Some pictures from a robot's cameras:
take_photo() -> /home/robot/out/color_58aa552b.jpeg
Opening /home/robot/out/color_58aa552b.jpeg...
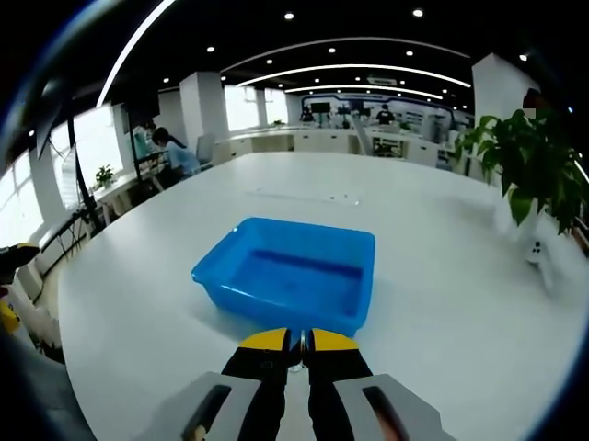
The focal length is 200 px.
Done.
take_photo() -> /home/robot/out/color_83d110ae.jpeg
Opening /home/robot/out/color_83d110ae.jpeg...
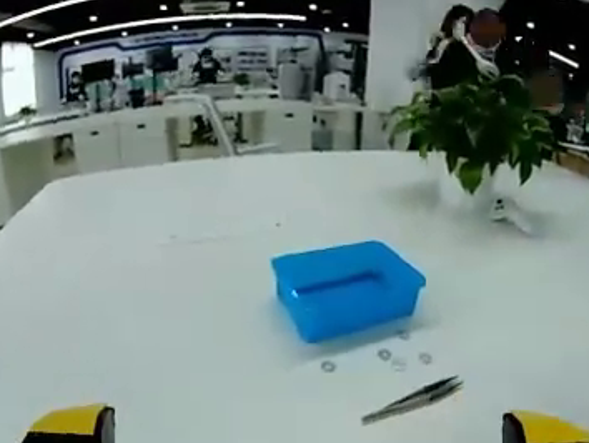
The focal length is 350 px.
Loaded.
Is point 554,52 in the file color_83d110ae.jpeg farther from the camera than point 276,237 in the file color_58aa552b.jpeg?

yes

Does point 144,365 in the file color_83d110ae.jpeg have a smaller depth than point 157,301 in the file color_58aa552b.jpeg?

no

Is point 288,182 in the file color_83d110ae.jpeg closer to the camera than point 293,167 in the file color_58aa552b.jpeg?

no

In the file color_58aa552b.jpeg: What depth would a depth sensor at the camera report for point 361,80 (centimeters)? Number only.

389.6

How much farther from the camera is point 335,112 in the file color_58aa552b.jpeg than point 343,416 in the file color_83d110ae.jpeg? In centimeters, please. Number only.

435.9

